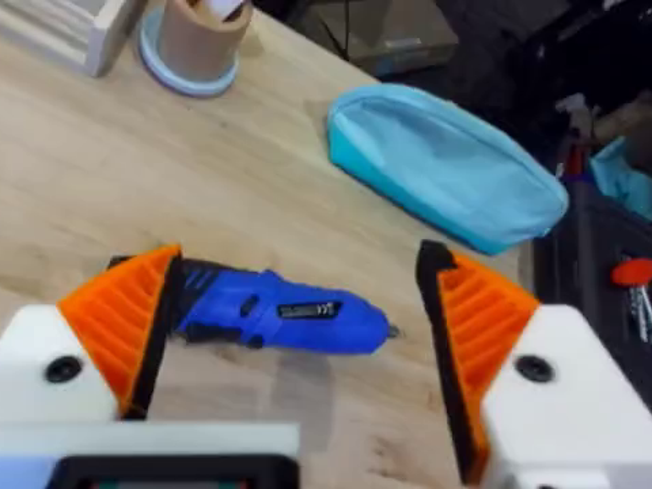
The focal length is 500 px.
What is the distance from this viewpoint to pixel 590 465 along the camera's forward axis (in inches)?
4.01

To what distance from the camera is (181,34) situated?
337mm

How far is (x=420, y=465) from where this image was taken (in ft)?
1.274

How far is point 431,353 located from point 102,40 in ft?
1.131

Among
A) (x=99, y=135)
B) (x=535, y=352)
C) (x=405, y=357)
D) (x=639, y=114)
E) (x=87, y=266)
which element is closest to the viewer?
(x=535, y=352)

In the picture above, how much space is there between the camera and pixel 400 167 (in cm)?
42.7

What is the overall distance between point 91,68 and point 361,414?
0.317 meters

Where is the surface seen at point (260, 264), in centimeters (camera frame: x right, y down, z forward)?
(-5.0, 1.5, 36.9)

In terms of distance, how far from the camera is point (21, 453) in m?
0.092

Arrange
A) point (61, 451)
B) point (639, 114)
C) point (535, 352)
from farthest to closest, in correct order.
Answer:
point (639, 114) > point (535, 352) > point (61, 451)

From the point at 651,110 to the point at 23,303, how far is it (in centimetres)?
222.8

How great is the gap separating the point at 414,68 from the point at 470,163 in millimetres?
1687

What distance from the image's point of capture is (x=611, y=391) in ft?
0.386

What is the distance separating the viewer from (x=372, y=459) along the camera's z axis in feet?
1.207

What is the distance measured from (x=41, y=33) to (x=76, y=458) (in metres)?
0.332

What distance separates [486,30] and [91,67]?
2417mm

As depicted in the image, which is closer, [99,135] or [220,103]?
[99,135]

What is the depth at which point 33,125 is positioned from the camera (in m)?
0.313

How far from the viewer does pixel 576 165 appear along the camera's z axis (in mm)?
1876

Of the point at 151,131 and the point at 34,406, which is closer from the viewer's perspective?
the point at 34,406

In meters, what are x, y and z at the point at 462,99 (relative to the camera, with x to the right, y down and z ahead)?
(0.561, -0.600, 2.094)

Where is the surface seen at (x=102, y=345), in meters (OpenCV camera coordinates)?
(-0.060, 0.027, 0.129)

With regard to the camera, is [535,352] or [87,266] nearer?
[535,352]
